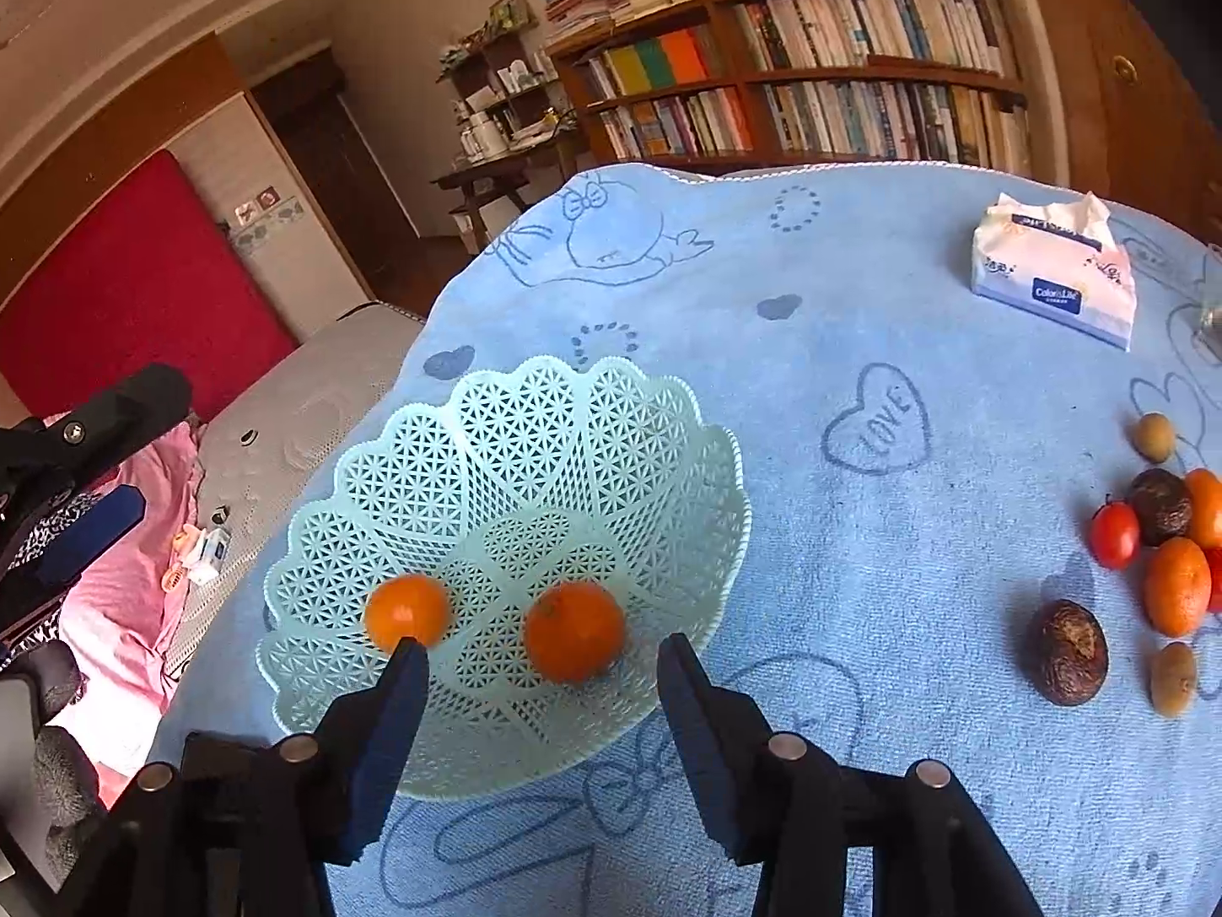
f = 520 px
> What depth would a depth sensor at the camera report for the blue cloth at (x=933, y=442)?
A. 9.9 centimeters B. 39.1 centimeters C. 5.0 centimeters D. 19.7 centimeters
D. 19.7 centimeters
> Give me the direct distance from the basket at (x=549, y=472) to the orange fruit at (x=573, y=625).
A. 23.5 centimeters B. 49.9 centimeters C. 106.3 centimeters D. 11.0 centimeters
D. 11.0 centimeters
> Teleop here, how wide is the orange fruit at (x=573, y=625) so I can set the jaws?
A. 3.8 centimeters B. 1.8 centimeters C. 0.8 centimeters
A. 3.8 centimeters
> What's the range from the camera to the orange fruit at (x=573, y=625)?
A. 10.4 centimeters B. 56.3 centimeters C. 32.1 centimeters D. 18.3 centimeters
D. 18.3 centimeters
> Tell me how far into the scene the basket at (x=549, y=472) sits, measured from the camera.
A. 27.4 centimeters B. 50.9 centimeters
A. 27.4 centimeters
